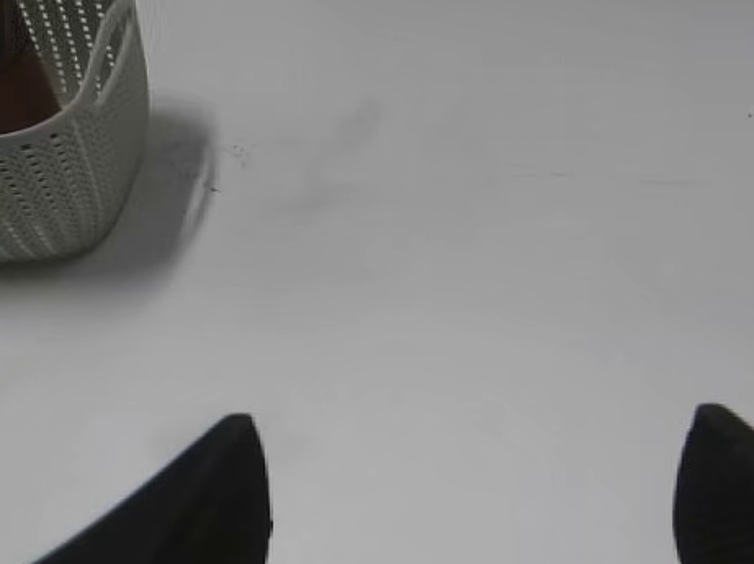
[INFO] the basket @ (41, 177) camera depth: 34.3 cm
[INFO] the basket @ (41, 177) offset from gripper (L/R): 18.1 cm to the left
